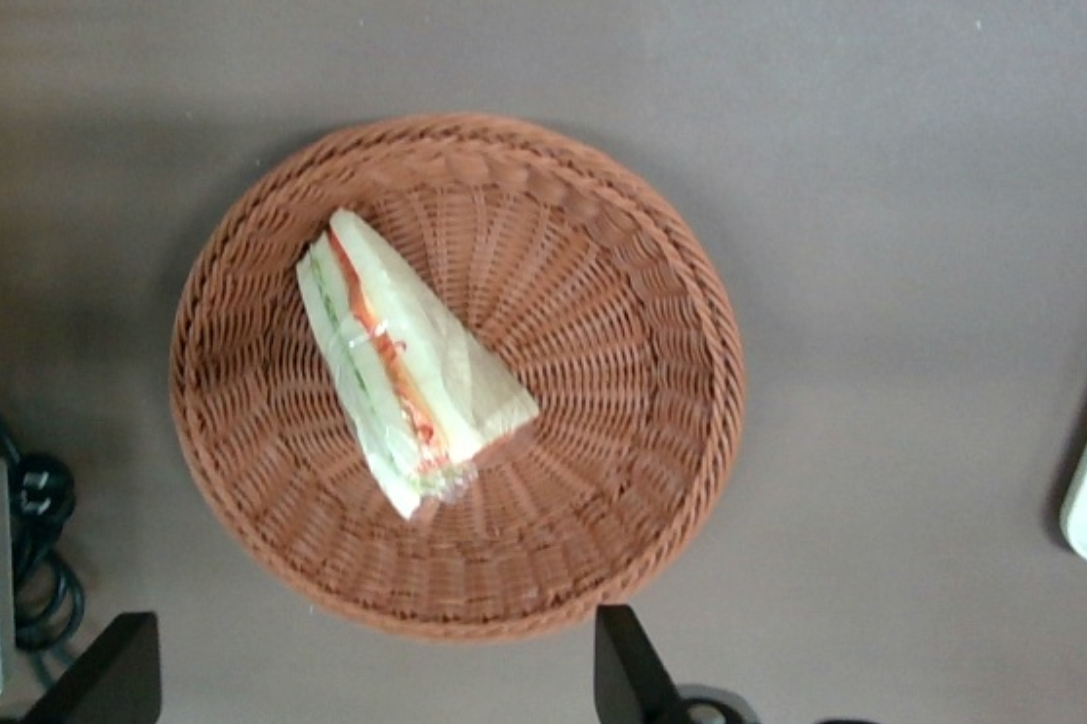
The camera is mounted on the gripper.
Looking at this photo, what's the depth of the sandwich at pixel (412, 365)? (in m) 0.330 meters.
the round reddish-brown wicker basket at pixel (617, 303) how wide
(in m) 0.290 meters.
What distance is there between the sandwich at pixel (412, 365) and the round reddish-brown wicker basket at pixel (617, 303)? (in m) 0.132 meters.
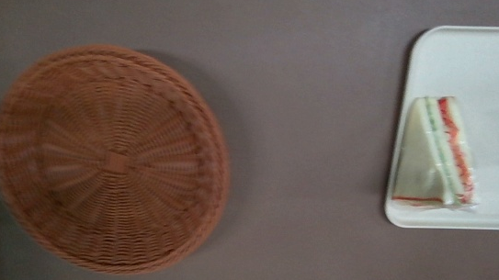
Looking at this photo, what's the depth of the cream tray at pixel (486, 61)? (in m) 0.436 meters.
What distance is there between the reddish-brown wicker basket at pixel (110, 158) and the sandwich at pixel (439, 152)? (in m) 0.400 meters.
